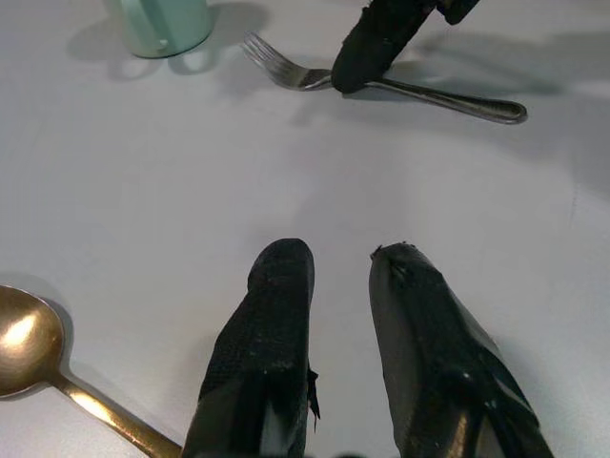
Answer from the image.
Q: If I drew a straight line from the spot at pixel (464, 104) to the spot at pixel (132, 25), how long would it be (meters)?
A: My estimate is 0.240 m.
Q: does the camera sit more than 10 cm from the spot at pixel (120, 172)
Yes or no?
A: Yes.
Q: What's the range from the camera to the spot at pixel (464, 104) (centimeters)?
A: Roughly 23.7 cm.
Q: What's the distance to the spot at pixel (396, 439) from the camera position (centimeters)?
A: 7.1 cm, roughly.
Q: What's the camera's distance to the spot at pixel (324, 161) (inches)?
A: Roughly 8.8 in.
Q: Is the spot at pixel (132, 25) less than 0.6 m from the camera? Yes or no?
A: Yes.
